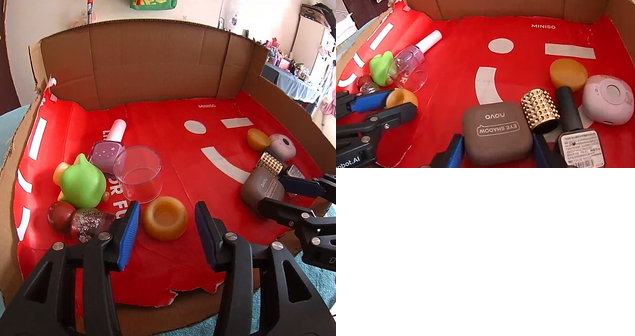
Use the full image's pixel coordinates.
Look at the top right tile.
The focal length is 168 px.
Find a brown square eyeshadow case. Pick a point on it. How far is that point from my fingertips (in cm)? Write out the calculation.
Where the fingertips would meet: at (499, 141), depth ~ 12.9 cm
Brown square eyeshadow case: at (496, 135), depth ~ 10.8 cm
Forward = object depth - fingertip depth = 10.8 - 12.9 = -2.1 cm
Right of the fingertips ~ -0.2 cm
Down from the fingertips ~ -1.0 cm
Straight-line distance = sqrt(forward**2 + right**2 + down**2) = sqrt((-2.1)**2 + (-0.2)**2 + (-1.0)**2) = 2.3 cm
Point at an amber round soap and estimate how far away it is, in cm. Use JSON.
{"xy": [568, 72], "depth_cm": 14.7}
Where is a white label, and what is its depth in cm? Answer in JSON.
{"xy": [579, 143], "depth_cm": 10.3}
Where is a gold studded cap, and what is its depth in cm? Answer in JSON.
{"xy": [540, 110], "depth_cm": 11.9}
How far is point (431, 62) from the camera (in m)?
0.205
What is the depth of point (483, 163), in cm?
10.3
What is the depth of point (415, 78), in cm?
19.2
